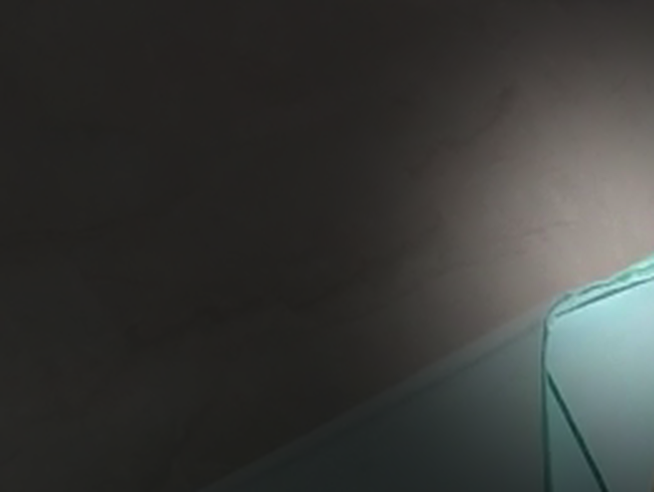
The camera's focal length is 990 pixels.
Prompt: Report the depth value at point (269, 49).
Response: 393 millimeters

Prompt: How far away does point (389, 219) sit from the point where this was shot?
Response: 398 millimeters

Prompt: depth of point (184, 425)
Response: 318 millimeters

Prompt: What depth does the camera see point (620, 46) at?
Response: 542 millimeters

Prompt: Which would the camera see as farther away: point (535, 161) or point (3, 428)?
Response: Point (535, 161)

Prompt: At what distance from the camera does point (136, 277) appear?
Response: 325 millimeters

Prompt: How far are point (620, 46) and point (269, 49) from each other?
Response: 240 millimeters

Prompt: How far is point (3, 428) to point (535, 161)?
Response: 277 millimeters

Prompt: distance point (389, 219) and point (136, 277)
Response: 116 millimeters

